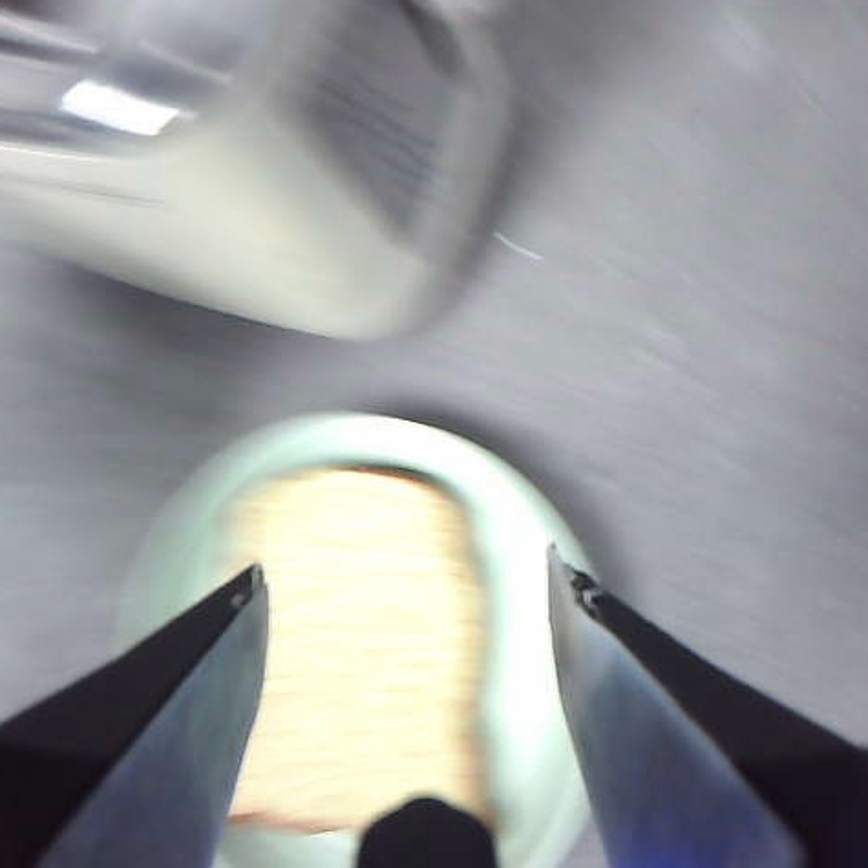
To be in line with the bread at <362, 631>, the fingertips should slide 2.0 cm left.
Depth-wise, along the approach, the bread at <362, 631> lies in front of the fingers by 17.3 cm.
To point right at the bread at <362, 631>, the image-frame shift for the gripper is down.
